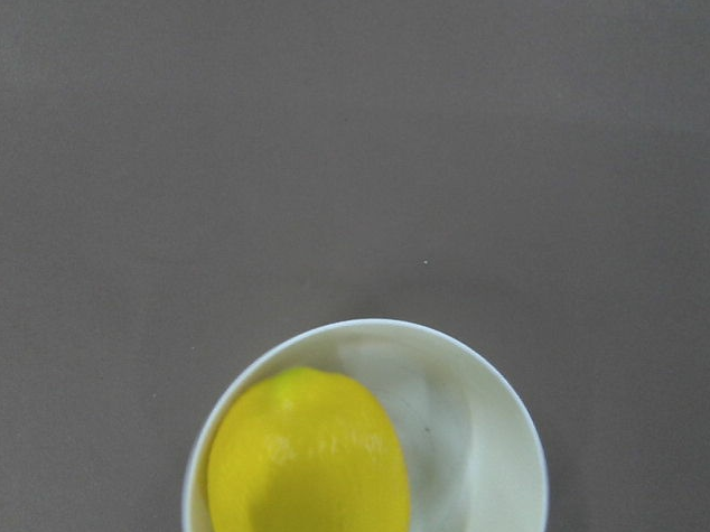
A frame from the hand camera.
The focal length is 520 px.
So how far away from us is point (73, 169) in this picture? (Unit: centimetres) Digits only. -> 21.9
Range to point (334, 411)? (Unit: centimetres) Digits only. -> 17.3
Give the depth of point (638, 262) relative to the camera. (Unit: centimetres) Digits only. -> 23.1
What is the distance between the camera and point (571, 203)? (Unit: centimetres) Digits only. -> 23.1
What is the depth value of point (678, 342)? (Unit: centimetres) Digits only. -> 23.0
